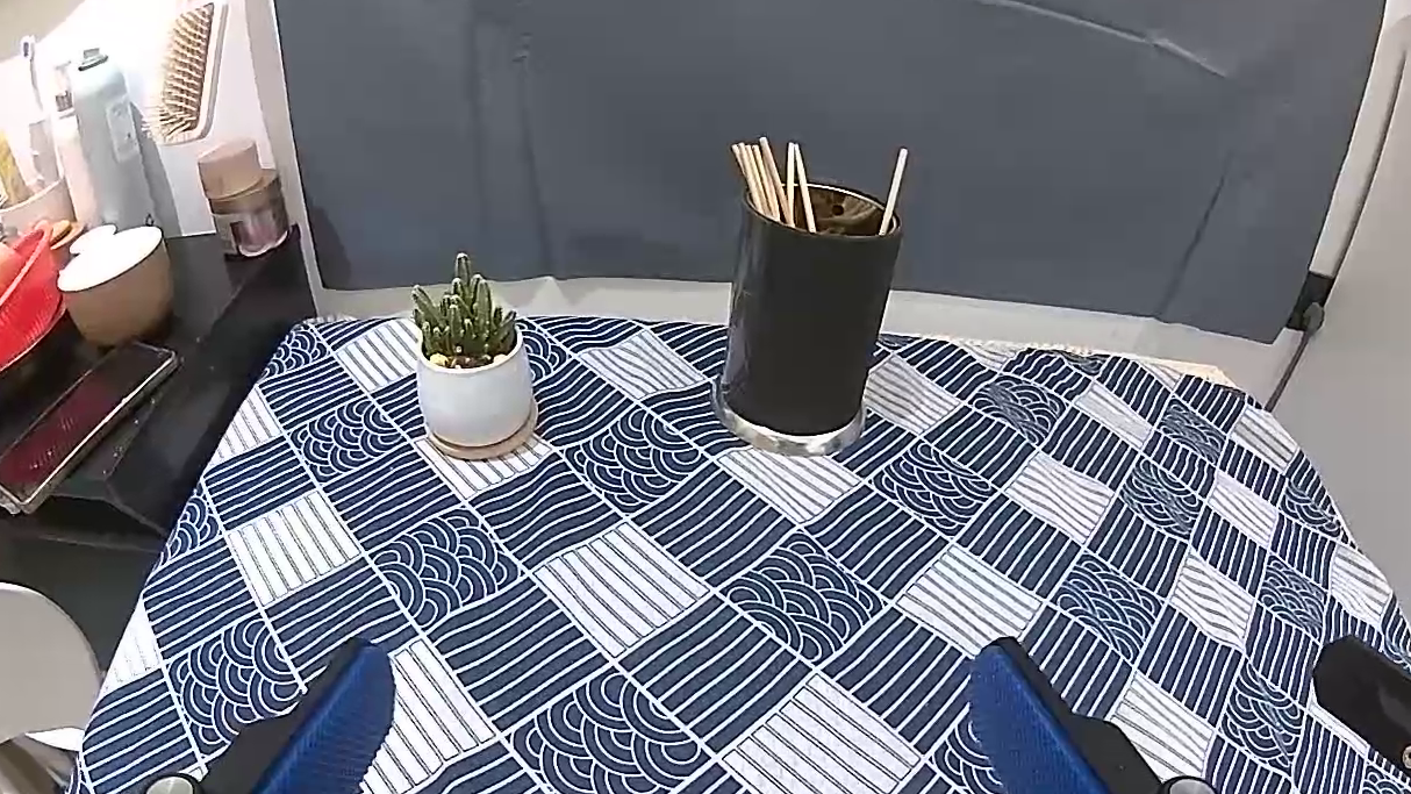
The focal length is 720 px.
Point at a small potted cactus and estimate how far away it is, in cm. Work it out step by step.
Location: (470, 366)
Edges: (463, 253), (480, 449)
Size in pixels = √((480 − 463)² + (449 − 253)²) = 197 px
Real size ≈ 13.1 cm
Depth = focal length × real size / size in pixels = 720 × 13.1 / 197 = 47.9 cm
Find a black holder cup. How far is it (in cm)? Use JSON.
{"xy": [806, 293], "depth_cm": 43.0}
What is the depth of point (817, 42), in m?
0.513
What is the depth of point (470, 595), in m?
0.387
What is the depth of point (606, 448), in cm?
49.2
